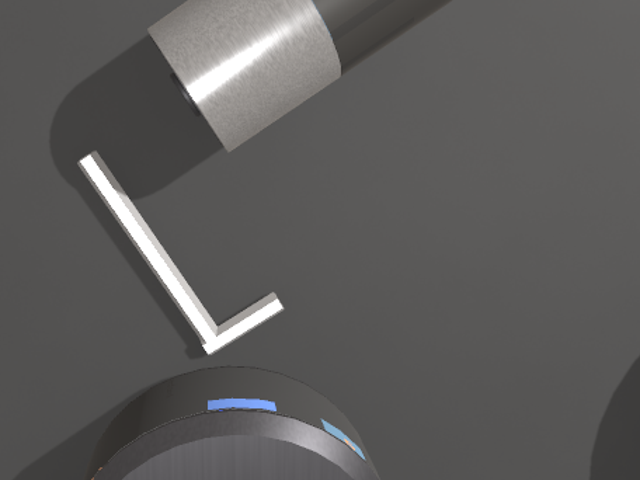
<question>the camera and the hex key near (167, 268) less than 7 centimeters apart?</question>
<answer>Nope</answer>
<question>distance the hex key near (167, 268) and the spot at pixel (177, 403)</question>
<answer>3.5 centimeters</answer>
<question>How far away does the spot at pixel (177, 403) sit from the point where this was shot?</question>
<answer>15.4 centimeters</answer>
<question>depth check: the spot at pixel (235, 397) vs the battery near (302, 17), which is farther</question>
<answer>The spot at pixel (235, 397)</answer>
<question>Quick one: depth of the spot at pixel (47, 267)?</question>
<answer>16.2 centimeters</answer>
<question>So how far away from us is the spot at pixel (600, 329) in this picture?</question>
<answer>19.6 centimeters</answer>
